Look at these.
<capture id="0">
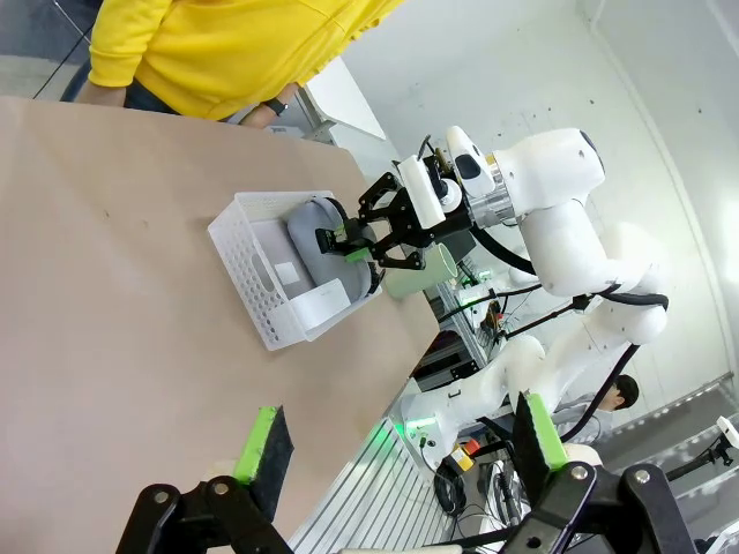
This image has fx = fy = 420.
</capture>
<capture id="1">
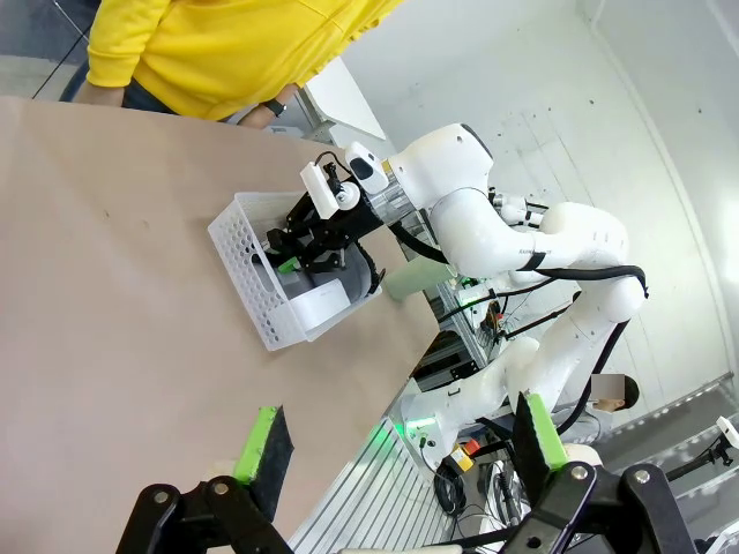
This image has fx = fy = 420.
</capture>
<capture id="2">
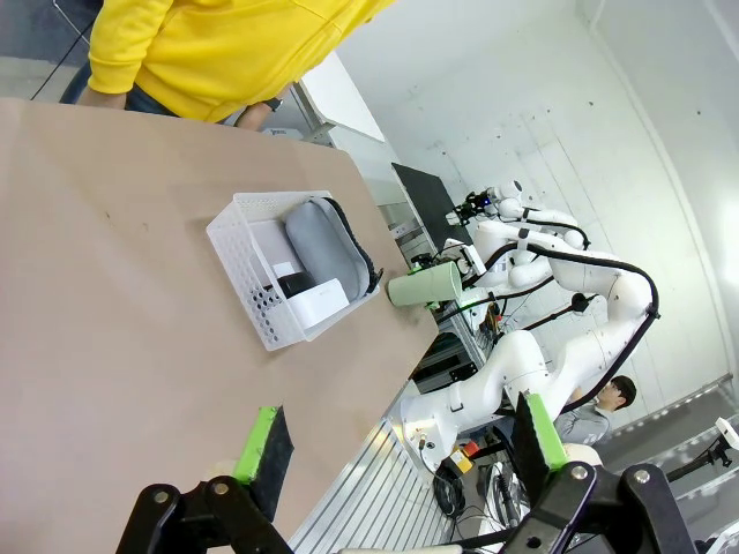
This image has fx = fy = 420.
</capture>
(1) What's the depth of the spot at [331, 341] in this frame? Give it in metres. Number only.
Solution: 0.70
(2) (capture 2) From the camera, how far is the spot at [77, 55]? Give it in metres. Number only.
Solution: 1.45
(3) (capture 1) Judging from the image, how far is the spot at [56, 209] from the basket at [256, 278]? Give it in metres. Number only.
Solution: 0.27
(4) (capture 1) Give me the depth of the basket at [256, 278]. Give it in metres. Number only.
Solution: 0.53
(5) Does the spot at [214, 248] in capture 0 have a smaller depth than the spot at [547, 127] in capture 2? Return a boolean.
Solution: true
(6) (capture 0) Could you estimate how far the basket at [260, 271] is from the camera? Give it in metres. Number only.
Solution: 0.54
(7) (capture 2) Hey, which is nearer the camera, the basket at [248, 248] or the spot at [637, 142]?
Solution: basket at [248, 248]
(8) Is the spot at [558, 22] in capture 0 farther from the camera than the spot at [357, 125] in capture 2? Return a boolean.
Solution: true
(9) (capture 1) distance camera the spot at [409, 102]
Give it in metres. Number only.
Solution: 2.88
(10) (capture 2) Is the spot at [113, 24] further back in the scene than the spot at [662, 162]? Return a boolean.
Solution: false
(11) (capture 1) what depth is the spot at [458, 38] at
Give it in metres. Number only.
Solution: 2.40
